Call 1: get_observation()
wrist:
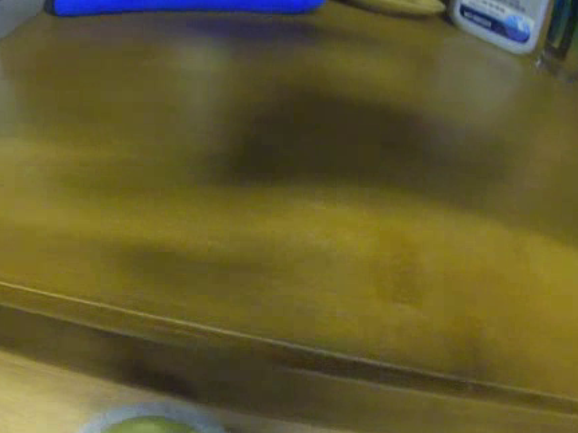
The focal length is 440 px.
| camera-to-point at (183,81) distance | 14.4 cm |
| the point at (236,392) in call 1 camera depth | 18.5 cm |
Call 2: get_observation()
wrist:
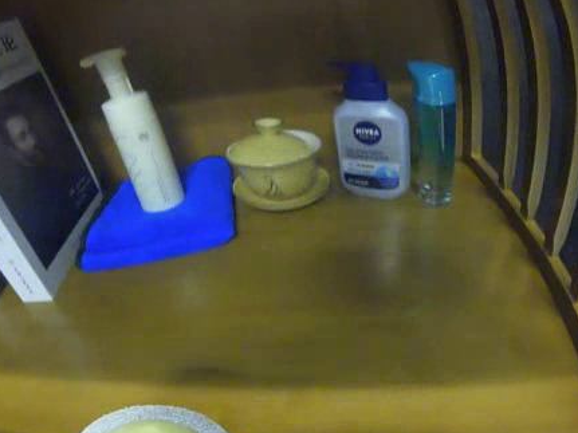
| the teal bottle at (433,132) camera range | 34.3 cm |
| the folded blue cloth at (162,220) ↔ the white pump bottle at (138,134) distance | 8.9 cm |
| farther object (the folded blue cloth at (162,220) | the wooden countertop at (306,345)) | the folded blue cloth |
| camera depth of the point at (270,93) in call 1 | 14.5 cm |
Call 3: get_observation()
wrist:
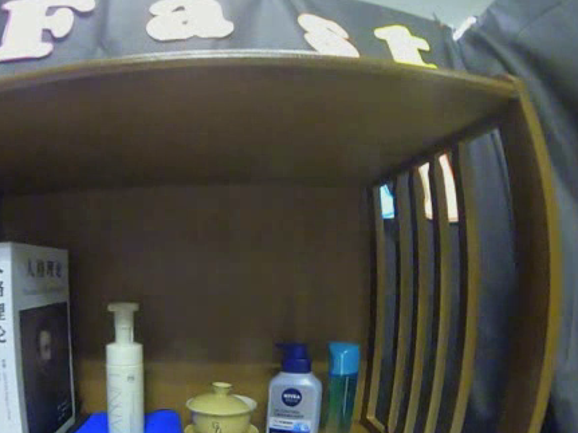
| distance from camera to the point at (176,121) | 35.7 cm |
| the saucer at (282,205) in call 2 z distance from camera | 38.0 cm |
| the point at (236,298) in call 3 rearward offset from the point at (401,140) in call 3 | 14.4 cm |
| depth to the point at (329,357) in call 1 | 8.2 cm |
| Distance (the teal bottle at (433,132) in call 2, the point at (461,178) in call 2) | 10.4 cm |
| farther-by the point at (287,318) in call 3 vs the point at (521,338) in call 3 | 30.3 cm |
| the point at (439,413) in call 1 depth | 19.7 cm |
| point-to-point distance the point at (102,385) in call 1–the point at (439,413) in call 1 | 17.1 cm |
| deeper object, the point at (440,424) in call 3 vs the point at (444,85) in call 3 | the point at (440,424) in call 3 |
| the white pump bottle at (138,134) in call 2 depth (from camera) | 35.7 cm |
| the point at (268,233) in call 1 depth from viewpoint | 9.9 cm |
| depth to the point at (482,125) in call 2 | 41.0 cm |
